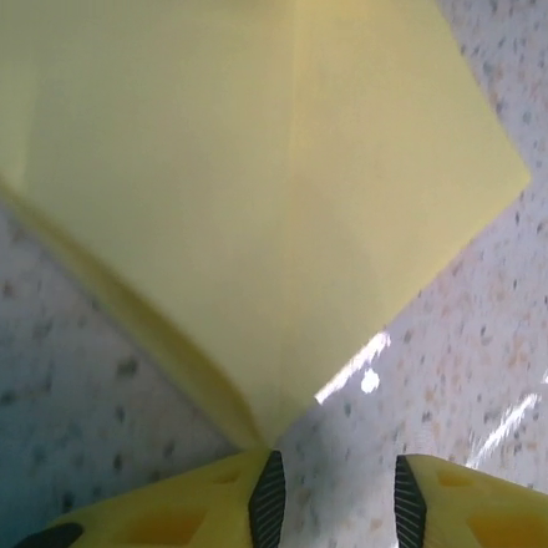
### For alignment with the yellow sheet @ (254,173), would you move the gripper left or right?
From what I can see, left.

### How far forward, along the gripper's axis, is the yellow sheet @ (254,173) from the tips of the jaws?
The yellow sheet @ (254,173): 0.023m.

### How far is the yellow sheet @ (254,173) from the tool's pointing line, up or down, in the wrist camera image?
I'd say 0.052m up.

